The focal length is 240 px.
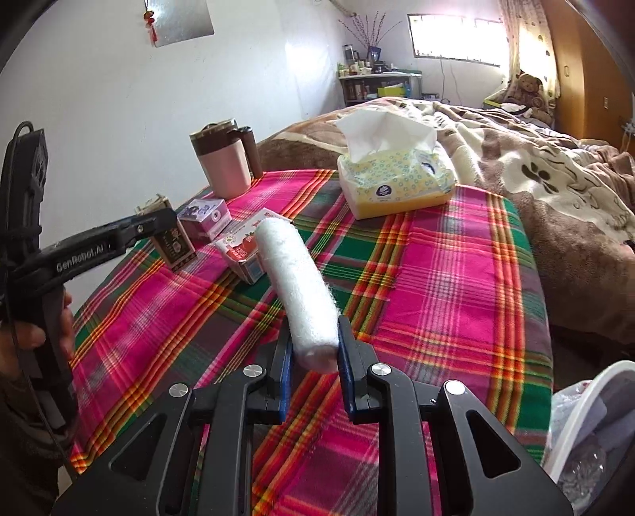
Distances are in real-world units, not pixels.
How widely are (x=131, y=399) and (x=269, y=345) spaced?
7.27 inches

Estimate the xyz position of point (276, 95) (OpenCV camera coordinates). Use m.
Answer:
(-0.240, -1.177, 1.408)

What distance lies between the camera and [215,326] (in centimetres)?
20.7

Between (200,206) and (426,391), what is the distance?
1.107 ft

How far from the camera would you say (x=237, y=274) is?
245mm

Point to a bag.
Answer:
[587,437]

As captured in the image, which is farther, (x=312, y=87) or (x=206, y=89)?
(x=312, y=87)

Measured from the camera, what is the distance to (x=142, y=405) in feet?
0.49

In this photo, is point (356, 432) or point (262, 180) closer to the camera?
point (356, 432)

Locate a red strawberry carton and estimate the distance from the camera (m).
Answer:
(242, 254), 0.225 m

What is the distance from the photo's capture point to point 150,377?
173mm

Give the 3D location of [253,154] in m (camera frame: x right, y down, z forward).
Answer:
(-0.093, -0.175, 0.359)

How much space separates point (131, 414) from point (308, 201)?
1.086ft

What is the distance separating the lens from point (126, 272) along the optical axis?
31.1 cm

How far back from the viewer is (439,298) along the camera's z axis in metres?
0.18

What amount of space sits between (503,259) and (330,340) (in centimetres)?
21.1

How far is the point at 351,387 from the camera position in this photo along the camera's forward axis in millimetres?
73

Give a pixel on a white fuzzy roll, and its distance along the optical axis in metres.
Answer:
(298, 286), 0.112 metres

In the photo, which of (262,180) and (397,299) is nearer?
(397,299)

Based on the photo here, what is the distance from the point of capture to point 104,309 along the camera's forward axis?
25.6cm
